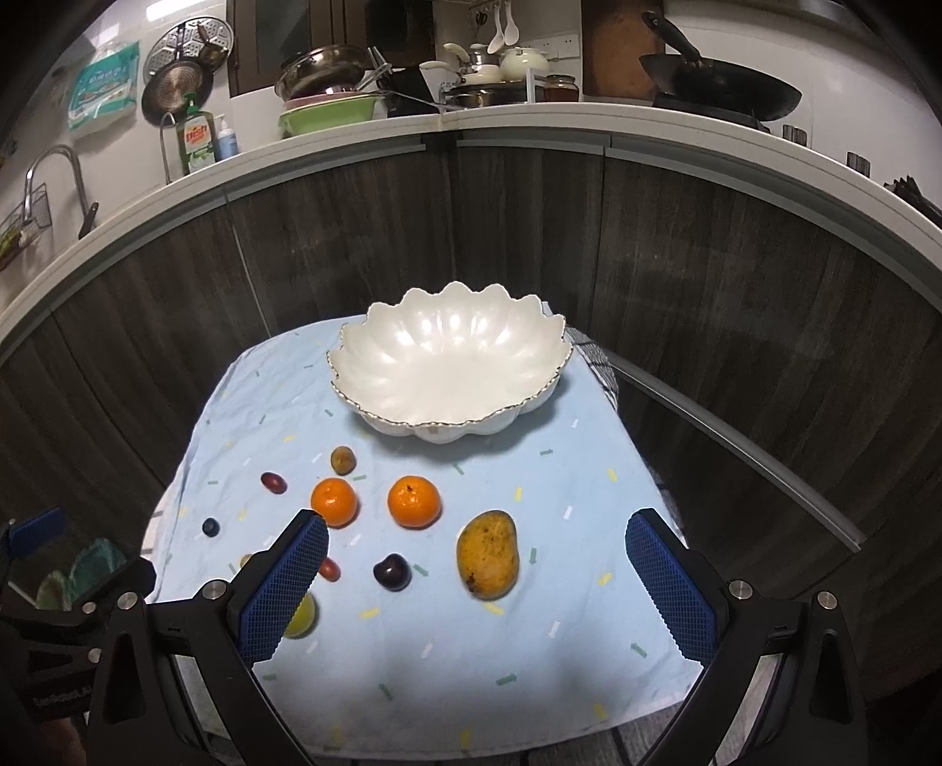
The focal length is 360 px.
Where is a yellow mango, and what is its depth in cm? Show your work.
Location: (487, 554)
Edge pixels: (455, 559), (519, 553)
Size in pixels = √((519 - 455)² + (559 - 553)²) = 64 px
Real size ≈ 4.9 cm
Distance from the camera = focal length · real size / size in pixels = 360 · 4.9 / 64 = 27.6 cm
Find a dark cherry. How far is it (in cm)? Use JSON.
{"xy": [392, 572], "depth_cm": 26.1}
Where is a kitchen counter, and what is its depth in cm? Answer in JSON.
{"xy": [471, 118], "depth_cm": 49.8}
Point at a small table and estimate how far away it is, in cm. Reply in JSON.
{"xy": [577, 432], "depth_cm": 38.0}
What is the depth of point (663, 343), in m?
0.471
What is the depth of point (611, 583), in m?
0.255
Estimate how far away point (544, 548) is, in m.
0.289
